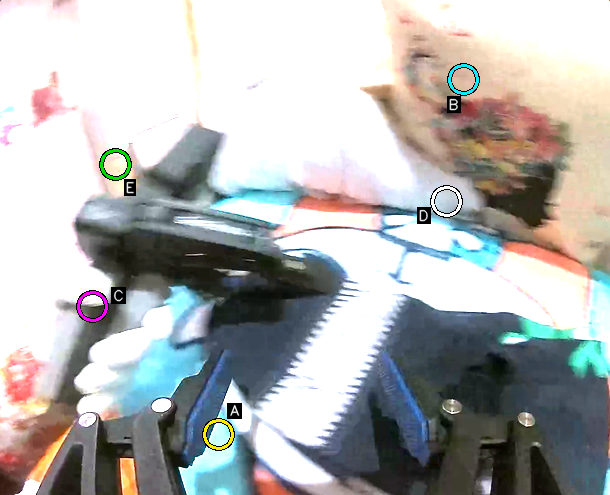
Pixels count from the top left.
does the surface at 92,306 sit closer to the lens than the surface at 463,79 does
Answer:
Yes
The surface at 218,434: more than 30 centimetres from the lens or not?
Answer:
No
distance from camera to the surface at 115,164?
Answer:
117.7 centimetres
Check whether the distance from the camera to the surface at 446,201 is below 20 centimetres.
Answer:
No
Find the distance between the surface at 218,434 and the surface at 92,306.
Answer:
11.0 centimetres
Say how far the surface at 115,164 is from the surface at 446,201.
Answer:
152.9 centimetres
